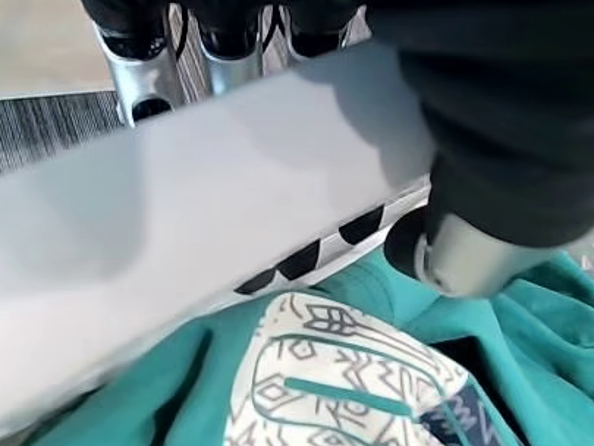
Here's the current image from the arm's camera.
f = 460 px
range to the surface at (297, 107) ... 0.083m
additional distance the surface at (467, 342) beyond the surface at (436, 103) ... 0.075m
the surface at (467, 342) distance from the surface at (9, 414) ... 0.120m
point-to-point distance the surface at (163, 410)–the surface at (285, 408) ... 0.026m
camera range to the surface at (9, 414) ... 0.074m
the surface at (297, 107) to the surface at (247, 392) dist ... 0.061m
